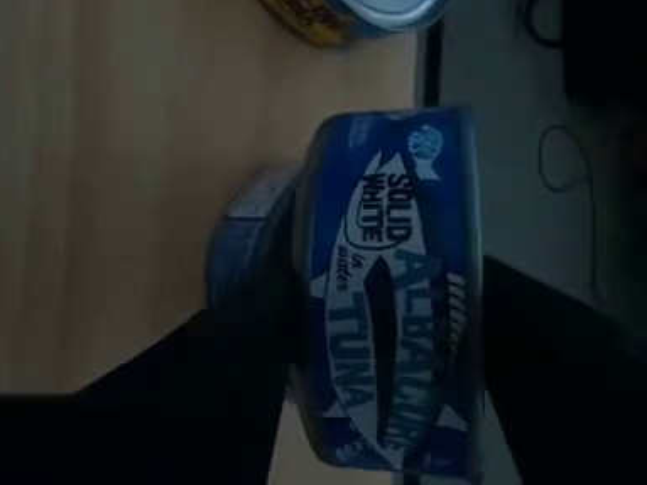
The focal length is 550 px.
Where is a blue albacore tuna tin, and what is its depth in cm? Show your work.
Pixel: (387, 389)
Endpoints: (304, 293), (478, 293)
Apparent size = 478 - 304 = 174 px
Physical size ~ 2.8 cm
Depth = focal length * physical size / apparent size = 550 * 2.8 / 174 = 8.9 cm
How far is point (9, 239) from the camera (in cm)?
14.2
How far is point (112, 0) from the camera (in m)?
0.162
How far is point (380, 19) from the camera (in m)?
0.195
